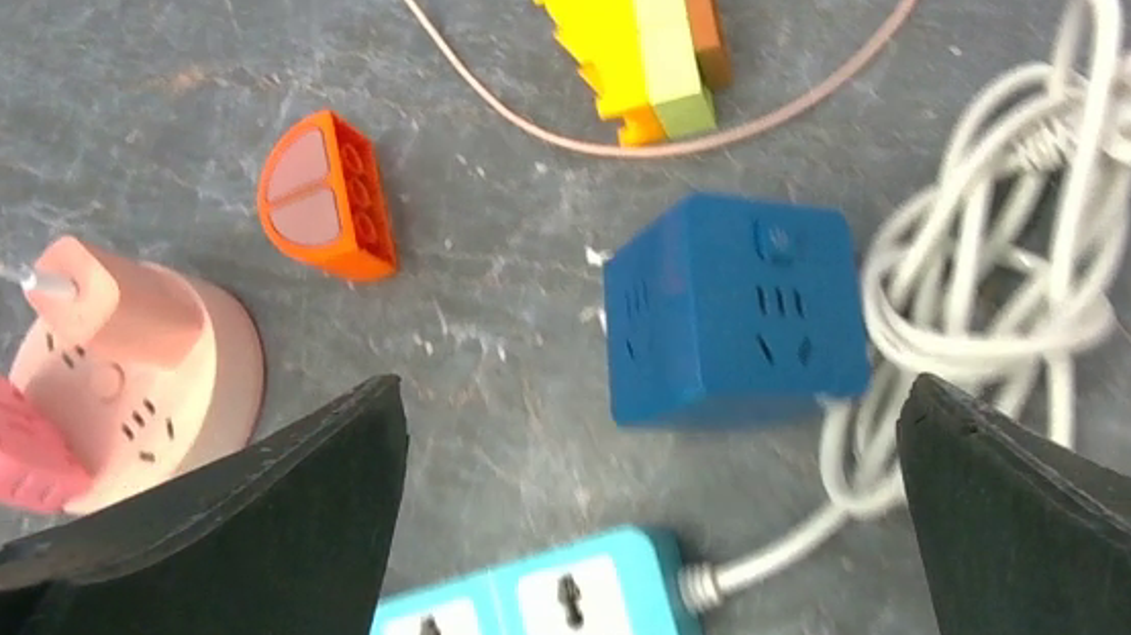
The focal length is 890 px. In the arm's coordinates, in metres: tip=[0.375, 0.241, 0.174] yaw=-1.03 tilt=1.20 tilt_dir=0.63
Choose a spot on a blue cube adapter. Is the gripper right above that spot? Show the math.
Blue cube adapter: pixel (735, 311)
Spot straight below the gripper: (762, 480)
Gap right in the picture ≈ 0.002 m
Gap up in the picture ≈ 0.040 m
Picture right, in the arm's axes = (cos(yaw), sin(yaw)) = (cos(-1.03), sin(-1.03)) = (0.515, -0.857)
Picture up, in the arm's axes = (-sin(yaw), cos(yaw)) = (0.857, 0.515)
Move = gap right * picture right + gap up * picture up = 0.002 * (0.515, -0.857) + 0.040 * (0.857, 0.515) = (0.035, 0.019) m
Goal = tip + move = (0.375, 0.241) + (0.035, 0.019) = (0.410, 0.260) m
Length of the move = sqrt(0.035^2 + 0.019^2) = 0.040 m
Lined up (within 0.02 m)? 0.040 >= 0.02, so no
